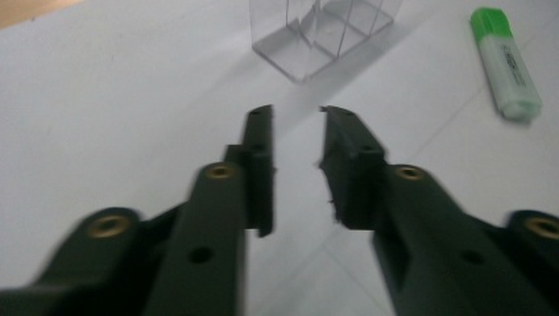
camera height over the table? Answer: 15.8 centimeters
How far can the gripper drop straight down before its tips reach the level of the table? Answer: 6.7 centimeters
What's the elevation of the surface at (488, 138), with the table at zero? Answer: 0.0 centimeters
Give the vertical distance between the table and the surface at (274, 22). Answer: 2.2 centimeters
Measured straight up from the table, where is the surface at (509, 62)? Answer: 1.6 centimeters
